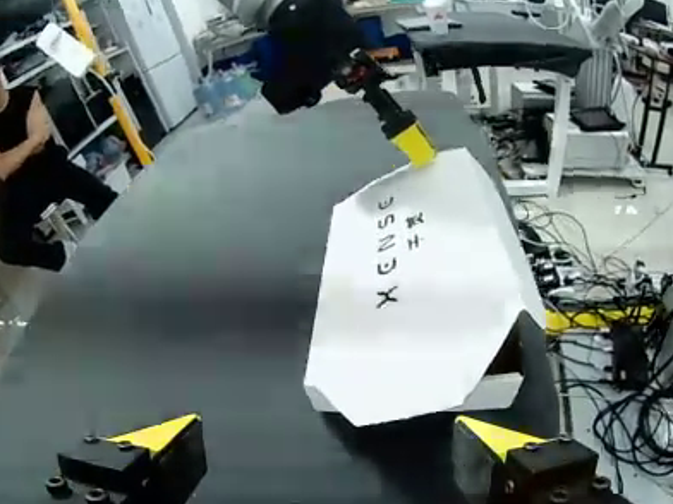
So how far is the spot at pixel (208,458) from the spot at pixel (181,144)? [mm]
approx. 751 mm

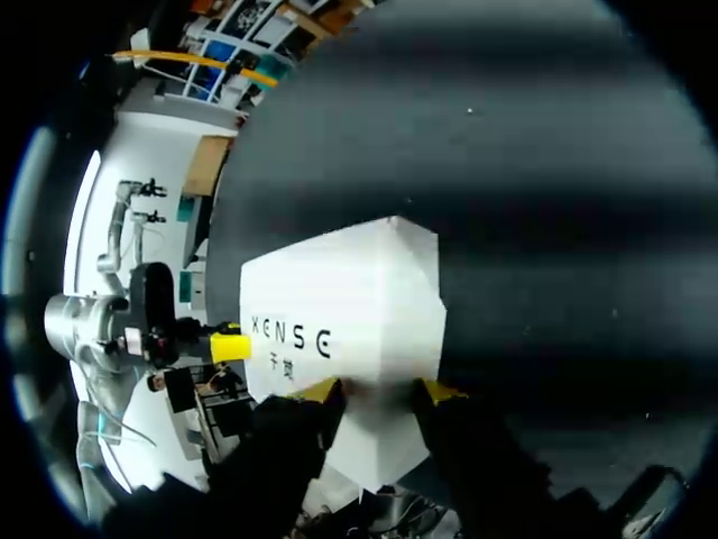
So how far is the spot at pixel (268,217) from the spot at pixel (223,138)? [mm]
approx. 1219 mm

